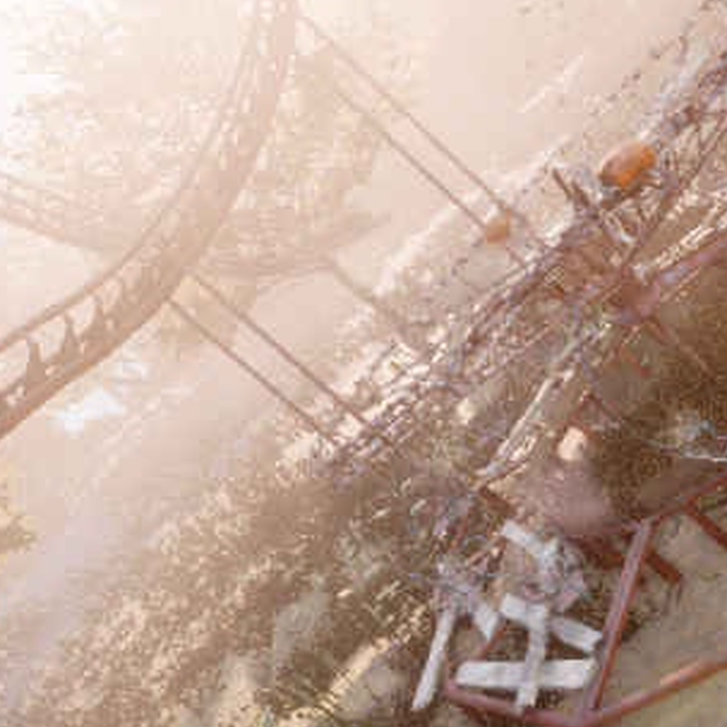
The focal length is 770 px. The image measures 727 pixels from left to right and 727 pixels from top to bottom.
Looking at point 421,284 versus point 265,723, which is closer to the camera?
point 265,723

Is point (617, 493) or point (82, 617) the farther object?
point (82, 617)

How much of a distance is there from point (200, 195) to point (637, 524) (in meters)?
14.0

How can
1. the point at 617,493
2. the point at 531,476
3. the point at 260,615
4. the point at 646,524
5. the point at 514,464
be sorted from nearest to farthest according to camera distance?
1. the point at 646,524
2. the point at 617,493
3. the point at 531,476
4. the point at 514,464
5. the point at 260,615

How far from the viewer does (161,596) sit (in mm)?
35839

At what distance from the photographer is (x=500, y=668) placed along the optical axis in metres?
9.29

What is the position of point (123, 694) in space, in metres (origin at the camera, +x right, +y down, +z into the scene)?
(-8.54, 12.12, 29.27)

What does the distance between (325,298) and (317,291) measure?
509 inches

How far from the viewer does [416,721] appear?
37.6 feet

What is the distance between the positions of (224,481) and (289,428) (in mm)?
6416

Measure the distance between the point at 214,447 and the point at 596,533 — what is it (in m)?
40.9

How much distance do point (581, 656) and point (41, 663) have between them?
1360 inches

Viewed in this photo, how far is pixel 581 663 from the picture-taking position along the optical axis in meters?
7.80

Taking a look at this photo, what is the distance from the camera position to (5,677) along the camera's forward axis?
42.4 m

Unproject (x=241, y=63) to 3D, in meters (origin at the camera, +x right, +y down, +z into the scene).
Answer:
(-3.00, -7.69, 20.20)

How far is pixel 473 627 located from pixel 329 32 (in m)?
27.3

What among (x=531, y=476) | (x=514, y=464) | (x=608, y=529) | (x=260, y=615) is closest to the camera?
(x=608, y=529)

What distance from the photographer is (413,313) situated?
137ft

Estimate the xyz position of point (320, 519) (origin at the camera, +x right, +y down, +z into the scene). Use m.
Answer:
(-1.26, 5.13, 25.51)

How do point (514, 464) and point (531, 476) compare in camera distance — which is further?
point (514, 464)

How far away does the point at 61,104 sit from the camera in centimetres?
2844

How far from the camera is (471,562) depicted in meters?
12.9

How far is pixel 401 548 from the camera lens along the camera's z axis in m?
19.9
